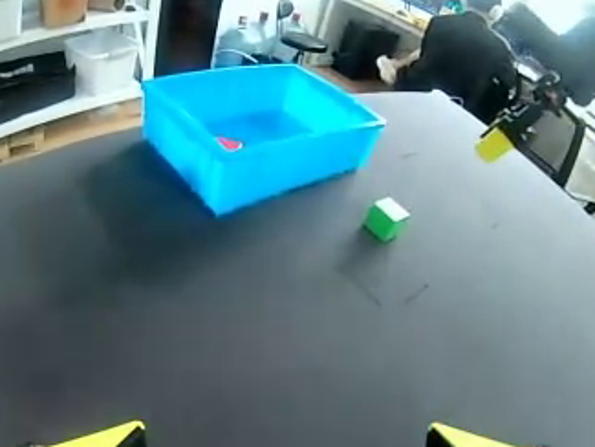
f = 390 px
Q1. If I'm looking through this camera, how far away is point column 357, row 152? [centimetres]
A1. Roughly 44.6 centimetres

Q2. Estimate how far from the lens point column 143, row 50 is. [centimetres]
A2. Roughly 163.6 centimetres

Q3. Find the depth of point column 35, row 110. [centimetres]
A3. Roughly 140.2 centimetres

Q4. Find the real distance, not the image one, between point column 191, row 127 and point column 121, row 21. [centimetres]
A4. Roughly 150.6 centimetres

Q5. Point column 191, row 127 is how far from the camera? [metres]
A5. Roughly 0.321 metres

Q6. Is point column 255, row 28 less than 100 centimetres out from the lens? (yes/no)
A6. No

